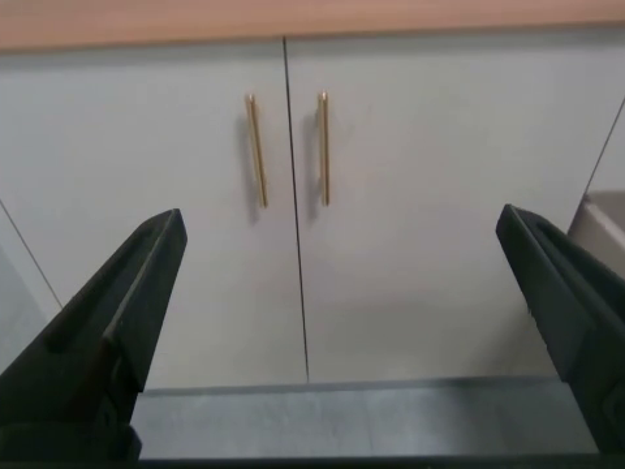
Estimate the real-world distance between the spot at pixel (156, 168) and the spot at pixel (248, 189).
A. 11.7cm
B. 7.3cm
A. 11.7cm

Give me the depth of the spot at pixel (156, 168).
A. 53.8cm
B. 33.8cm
A. 53.8cm

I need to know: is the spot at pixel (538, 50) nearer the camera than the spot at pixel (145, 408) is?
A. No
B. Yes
B. Yes

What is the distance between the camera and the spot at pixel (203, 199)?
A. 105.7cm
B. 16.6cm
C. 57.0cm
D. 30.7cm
C. 57.0cm

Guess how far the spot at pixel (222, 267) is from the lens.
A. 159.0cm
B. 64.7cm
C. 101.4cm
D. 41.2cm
B. 64.7cm

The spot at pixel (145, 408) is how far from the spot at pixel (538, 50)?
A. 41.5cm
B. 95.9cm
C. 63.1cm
B. 95.9cm

